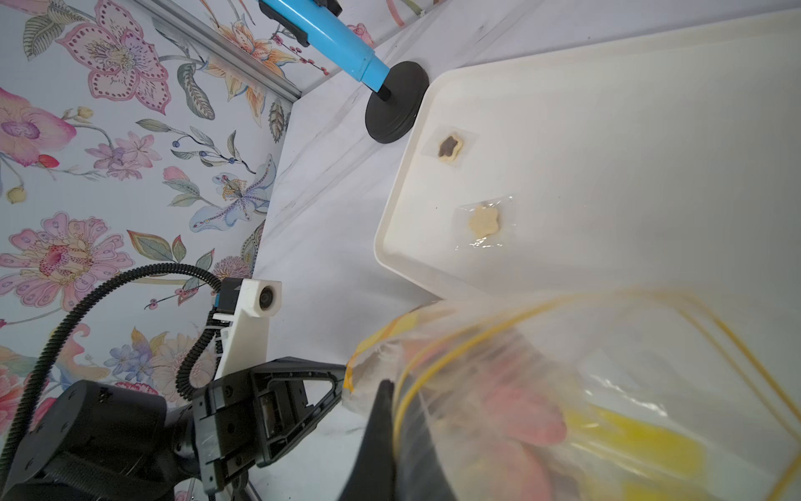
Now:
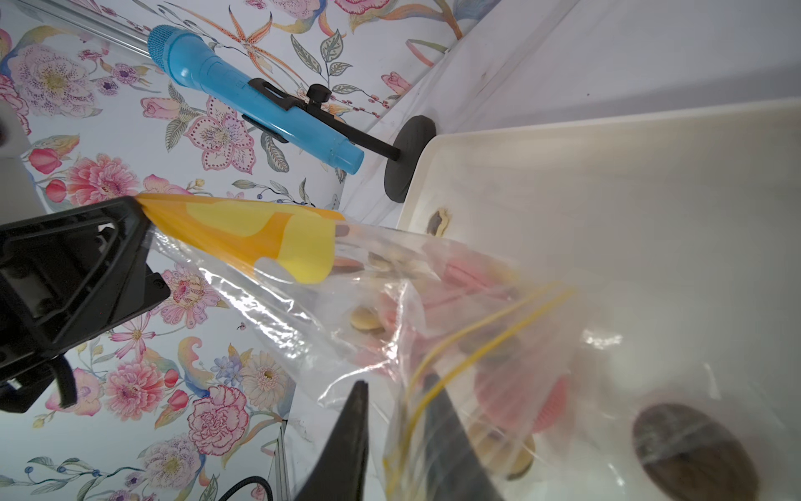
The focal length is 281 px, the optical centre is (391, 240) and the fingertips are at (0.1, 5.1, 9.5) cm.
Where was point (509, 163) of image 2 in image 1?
[531, 85]
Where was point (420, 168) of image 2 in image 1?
[426, 100]
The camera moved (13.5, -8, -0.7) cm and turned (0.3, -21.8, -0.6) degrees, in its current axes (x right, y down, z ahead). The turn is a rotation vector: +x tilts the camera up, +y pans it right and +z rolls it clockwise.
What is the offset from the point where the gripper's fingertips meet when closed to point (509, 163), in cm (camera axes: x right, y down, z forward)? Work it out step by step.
In image 1: (531, 85)
Lens distortion: small
Without the rotation = (531, 85) rotated by (-0.3, 21.8, 0.6) degrees = (708, 36)
Parallax in x = 708 - 509 = 199 px
Pixels from centre = 708 - 391 = 317 px
Depth = (focal length * move right - pixels from centre * move ahead) / parallax = (281 * 13.5 - 317 * (-0.7)) / 199 = (3793.5 - (-221.9)) / 199 = 4015.4 / 199 = 20.2 cm
Right of the camera: about 8.5 cm
Down from the camera: about -5.1 cm
From the fingertips = (right, down, depth) - fingertips = (8.5, -5.1, 20.2) - (0.1, 5.1, 9.5) = (8.4, -10.2, 10.7) cm
Between the fingers? no
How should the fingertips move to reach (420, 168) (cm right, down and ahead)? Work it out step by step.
In image 1: (426, 100)
Lens distortion: small
Without the rotation = (426, 100) rotated by (-0.3, 21.8, 0.6) degrees = (548, 84)
Parallax in x = 548 - 420 = 128 px
Pixels from centre = 548 - 391 = 157 px
Depth = (focal length * move right - pixels from centre * move ahead) / parallax = (281 * 13.5 - 157 * (-0.7)) / 128 = (3793.5 - (-109.9)) / 128 = 3903.4 / 128 = 30.5 cm
Right of the camera: about 3.2 cm
Down from the camera: about -7.3 cm
From the fingertips = (right, down, depth) - fingertips = (3.2, -7.3, 30.5) - (0.1, 5.1, 9.5) = (3.1, -12.4, 21.0) cm
Between the fingers? no
